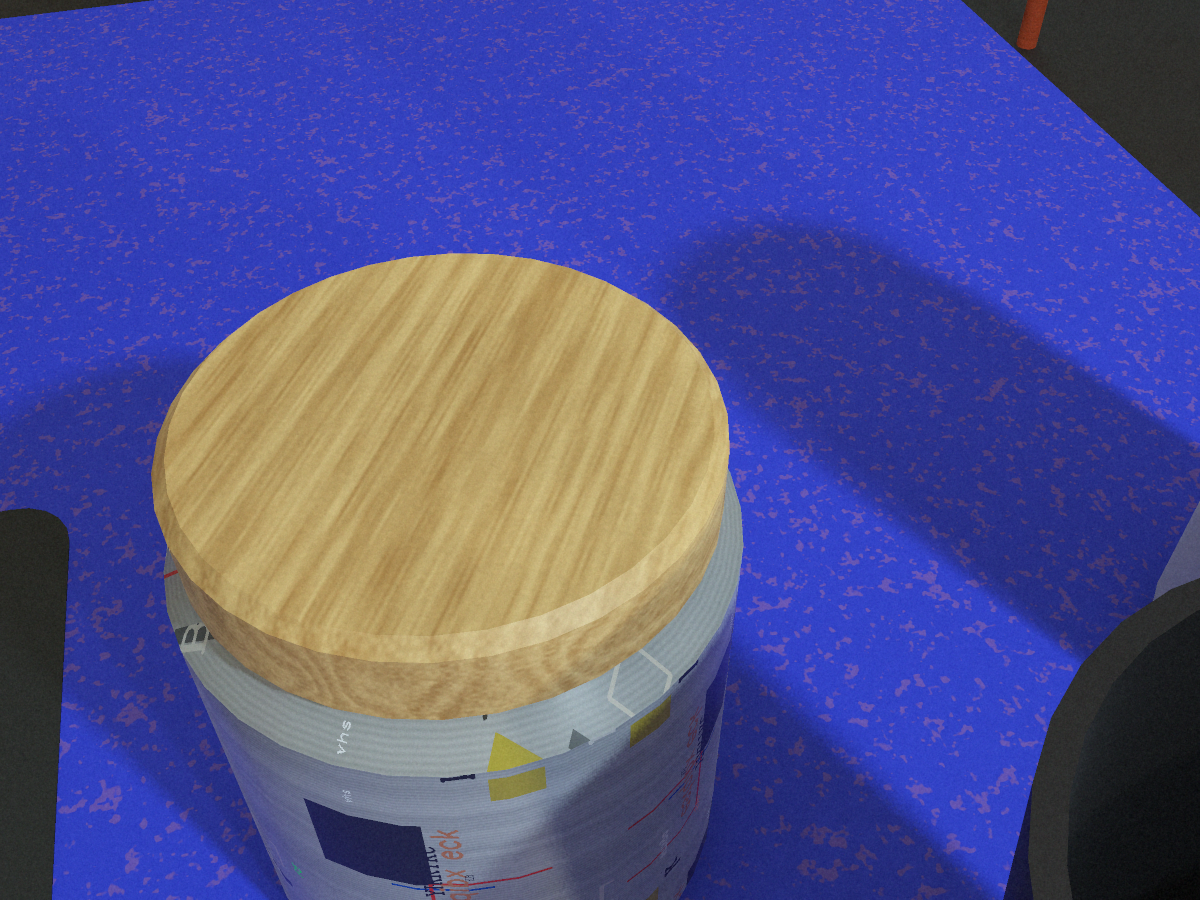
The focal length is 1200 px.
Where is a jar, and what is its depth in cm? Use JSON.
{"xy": [459, 581], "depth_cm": 13.2}
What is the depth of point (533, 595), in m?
0.130
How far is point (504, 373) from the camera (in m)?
0.156
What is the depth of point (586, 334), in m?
0.161
